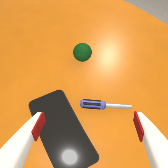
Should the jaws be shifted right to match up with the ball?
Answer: No.
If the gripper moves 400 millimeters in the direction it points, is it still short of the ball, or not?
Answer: No.
